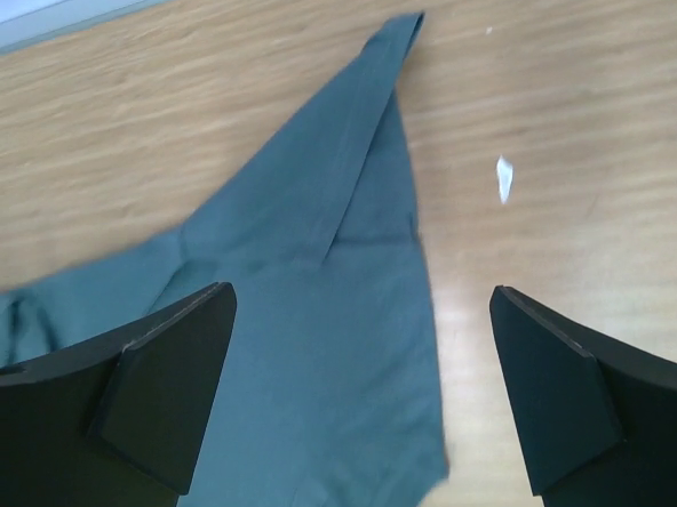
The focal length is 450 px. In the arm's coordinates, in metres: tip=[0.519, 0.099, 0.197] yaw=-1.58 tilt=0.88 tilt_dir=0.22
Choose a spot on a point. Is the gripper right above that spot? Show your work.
Point: at (395, 47)
Spot straight below the gripper: (430, 258)
Gap right in the picture ≈ -0.023 m
Gap up in the picture ≈ 0.146 m
Picture right, in the arm's axes = (cos(yaw), sin(yaw)) = (cos(-1.58), sin(-1.58)) = (-0.009, -1.000)
Picture up, in the arm's axes = (-sin(yaw), cos(yaw)) = (1.000, -0.009)
Move = gap right × picture right + gap up × picture up = -0.023 × (-0.009, -1.000) + 0.146 × (1.000, -0.009) = (0.146, 0.022) m
Target = tip + move = (0.519, 0.099) + (0.146, 0.022) = (0.665, 0.121) m
Distance to move = √(0.146² + 0.022²) = 0.148 m
Lined up (within 0.02 m)? 0.148 ≥ 0.02, so no
